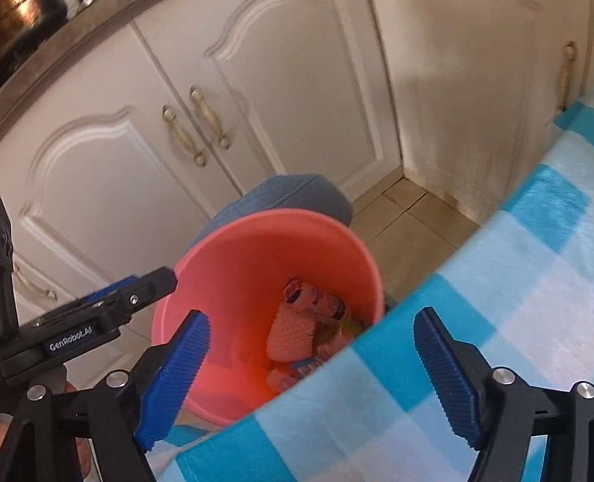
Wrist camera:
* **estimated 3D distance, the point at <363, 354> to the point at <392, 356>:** 13 mm
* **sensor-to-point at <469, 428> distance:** 62 mm
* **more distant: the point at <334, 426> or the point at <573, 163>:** the point at <573, 163>
